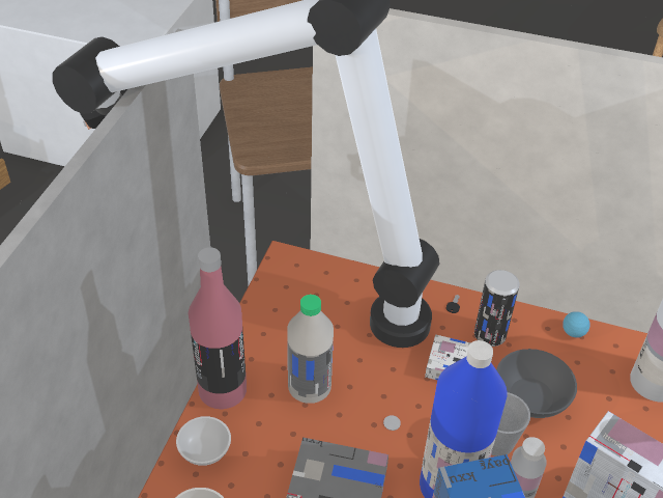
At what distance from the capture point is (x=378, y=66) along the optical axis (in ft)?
3.919

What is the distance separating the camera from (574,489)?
125.3cm

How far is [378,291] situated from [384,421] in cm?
20.1

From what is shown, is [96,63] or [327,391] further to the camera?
[327,391]

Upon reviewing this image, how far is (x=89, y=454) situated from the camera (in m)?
1.417

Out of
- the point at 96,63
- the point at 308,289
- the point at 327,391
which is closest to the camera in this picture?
the point at 96,63

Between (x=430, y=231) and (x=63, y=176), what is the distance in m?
0.907

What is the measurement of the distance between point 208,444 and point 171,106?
0.521m

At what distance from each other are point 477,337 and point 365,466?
0.324 meters

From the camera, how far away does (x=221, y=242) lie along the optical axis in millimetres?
2738

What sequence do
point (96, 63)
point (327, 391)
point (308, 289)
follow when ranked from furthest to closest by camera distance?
point (308, 289) > point (327, 391) > point (96, 63)

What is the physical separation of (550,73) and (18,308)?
0.948 metres

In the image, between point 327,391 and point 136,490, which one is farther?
point 136,490

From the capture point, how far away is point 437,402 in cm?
115.1

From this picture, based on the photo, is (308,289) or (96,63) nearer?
(96,63)

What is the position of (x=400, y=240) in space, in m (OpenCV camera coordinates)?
(0.103, -0.013, 1.355)

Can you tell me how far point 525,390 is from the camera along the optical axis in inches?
56.33

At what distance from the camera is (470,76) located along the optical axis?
1593 mm

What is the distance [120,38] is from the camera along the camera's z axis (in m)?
2.589

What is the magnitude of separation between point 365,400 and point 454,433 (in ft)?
0.923

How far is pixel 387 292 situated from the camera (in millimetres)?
1416

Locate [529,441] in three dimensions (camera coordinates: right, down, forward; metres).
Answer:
(0.270, 0.262, 1.243)

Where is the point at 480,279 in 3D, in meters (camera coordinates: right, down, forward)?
(0.314, 0.065, 1.925)
